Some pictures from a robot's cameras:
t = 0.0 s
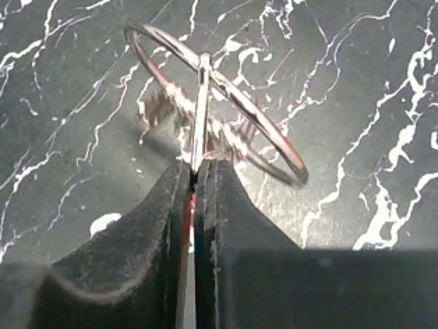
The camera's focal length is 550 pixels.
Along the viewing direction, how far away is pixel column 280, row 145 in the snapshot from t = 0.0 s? 13.4 inches
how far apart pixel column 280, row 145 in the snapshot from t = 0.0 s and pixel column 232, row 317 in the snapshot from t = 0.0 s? 12.0 inches
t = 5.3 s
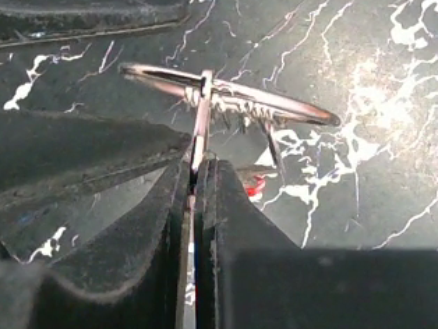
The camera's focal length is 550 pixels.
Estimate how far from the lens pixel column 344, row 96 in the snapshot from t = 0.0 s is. 13.8 inches
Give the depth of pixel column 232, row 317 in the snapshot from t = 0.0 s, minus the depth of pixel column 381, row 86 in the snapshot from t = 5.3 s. -12.9 inches
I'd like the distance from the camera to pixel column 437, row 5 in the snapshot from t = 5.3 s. 14.0 inches
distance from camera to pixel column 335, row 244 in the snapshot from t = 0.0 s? 13.6 inches
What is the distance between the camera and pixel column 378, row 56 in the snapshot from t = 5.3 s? 14.4 inches
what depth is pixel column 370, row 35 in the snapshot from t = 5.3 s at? 14.4 inches
